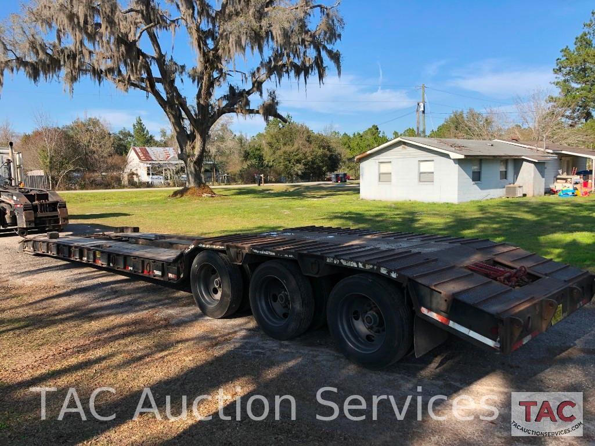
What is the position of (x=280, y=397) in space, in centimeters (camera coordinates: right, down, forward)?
(-14, 143, 383)

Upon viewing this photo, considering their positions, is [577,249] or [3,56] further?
[3,56]

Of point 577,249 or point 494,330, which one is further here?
point 577,249

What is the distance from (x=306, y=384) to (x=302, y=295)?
3.19ft

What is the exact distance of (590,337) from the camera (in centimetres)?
505

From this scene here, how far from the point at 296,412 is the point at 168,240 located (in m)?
5.10

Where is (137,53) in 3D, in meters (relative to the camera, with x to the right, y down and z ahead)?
(-8.90, -9.44, 25.95)

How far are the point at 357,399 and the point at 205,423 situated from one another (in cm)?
123

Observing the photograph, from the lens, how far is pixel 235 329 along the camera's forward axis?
544cm

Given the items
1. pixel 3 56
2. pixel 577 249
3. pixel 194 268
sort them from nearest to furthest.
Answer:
pixel 194 268 < pixel 577 249 < pixel 3 56

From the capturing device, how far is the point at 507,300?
3.76 metres

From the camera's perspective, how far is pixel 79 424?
3.46 metres

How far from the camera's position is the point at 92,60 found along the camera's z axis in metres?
25.6

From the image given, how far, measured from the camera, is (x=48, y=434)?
333 cm

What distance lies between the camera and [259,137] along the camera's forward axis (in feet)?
239

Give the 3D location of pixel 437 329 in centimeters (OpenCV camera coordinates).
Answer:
(123, 93, 408)

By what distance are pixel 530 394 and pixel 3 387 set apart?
14.6 feet

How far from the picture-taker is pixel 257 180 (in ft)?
178

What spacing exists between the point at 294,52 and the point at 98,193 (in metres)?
19.1

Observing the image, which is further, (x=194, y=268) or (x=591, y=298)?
(x=194, y=268)

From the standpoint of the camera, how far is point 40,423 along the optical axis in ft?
11.4

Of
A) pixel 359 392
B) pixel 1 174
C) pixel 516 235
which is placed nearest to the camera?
pixel 359 392

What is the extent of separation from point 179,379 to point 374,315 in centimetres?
184
